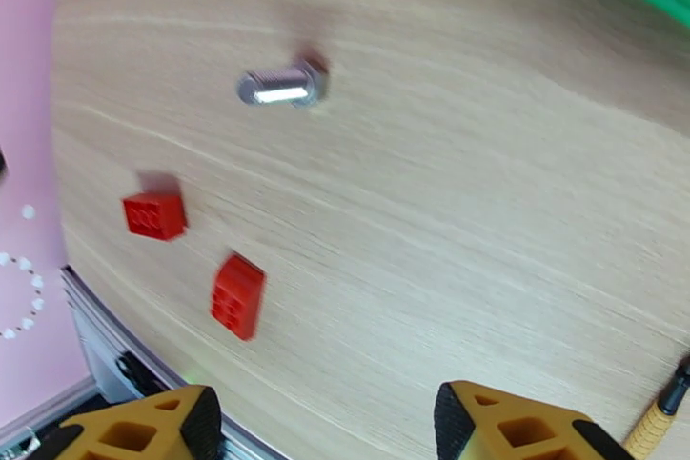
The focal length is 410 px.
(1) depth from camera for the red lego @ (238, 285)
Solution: 267 mm
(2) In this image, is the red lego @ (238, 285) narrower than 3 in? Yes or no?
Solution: yes
